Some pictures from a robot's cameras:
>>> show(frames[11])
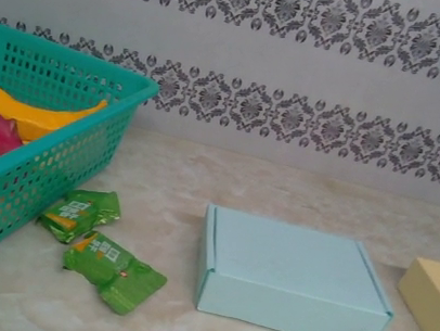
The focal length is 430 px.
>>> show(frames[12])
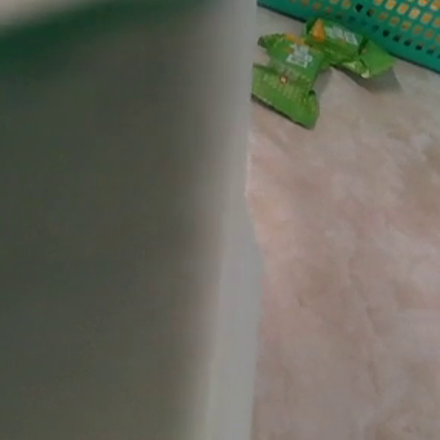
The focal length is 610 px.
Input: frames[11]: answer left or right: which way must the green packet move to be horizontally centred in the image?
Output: Right
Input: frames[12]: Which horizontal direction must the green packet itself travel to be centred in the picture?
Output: Left
